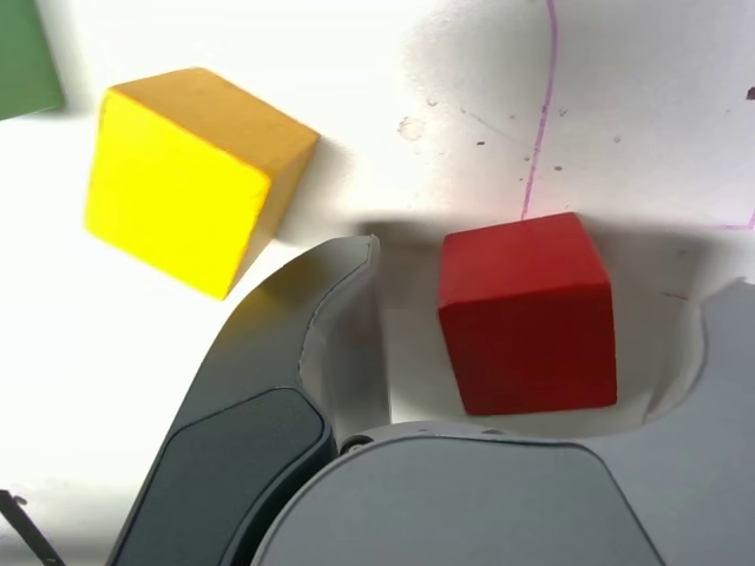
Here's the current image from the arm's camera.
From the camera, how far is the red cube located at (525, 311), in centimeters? 10.5 cm
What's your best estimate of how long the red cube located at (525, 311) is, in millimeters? 55 mm
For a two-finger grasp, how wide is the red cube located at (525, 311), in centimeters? 3.8 cm
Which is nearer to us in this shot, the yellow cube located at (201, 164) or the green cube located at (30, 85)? the yellow cube
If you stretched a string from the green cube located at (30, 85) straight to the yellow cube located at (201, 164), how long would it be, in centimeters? 7.3 cm
